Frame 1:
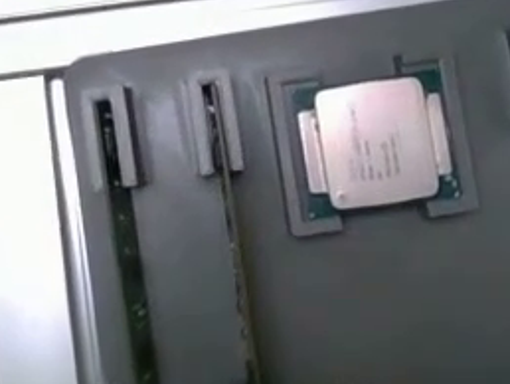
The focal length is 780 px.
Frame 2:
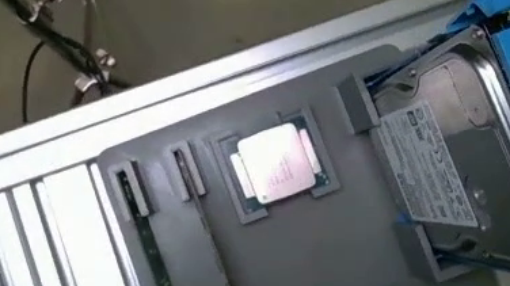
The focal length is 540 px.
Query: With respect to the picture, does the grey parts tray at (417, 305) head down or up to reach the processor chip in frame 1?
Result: up
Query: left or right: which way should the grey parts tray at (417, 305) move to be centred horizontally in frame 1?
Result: left
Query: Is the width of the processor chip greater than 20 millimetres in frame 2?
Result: yes
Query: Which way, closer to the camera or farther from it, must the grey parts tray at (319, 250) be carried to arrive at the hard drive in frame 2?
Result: closer
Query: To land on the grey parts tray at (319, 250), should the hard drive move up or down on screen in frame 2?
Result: down
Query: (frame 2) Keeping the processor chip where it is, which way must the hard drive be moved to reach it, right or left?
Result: left
